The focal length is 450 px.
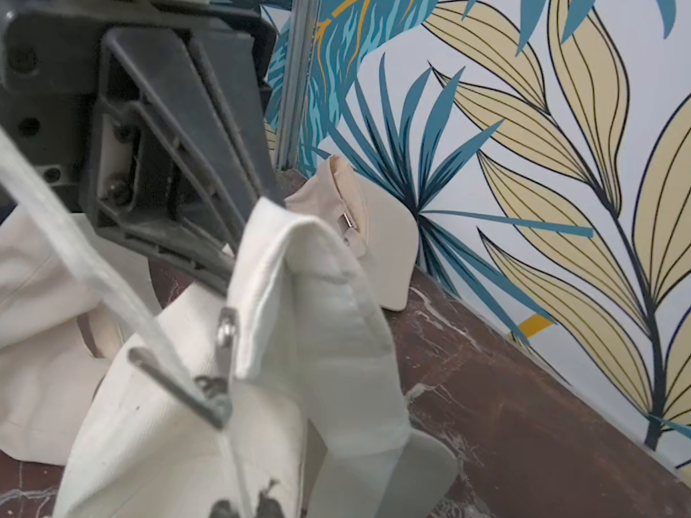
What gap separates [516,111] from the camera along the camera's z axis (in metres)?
0.581

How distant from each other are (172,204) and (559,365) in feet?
1.870

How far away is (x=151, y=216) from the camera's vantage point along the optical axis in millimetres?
139

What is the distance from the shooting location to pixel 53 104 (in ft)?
0.387

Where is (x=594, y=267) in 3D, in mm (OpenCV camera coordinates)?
(257, 9, 560)

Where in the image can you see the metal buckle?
(212, 395)

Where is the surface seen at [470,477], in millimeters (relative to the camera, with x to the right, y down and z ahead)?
(107, 186, 443)

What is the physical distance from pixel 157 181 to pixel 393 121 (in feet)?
2.004

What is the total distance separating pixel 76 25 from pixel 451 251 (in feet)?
2.028

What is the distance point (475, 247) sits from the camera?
655 mm

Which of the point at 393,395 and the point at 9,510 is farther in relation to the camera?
the point at 9,510

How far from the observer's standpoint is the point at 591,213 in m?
0.550

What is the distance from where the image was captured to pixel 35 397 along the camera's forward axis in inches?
13.59

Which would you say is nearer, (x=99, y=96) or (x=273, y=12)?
(x=99, y=96)

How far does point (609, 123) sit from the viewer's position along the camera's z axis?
52.1cm

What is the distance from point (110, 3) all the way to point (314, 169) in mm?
759

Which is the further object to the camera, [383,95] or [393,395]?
[383,95]

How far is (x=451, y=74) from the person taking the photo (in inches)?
24.73
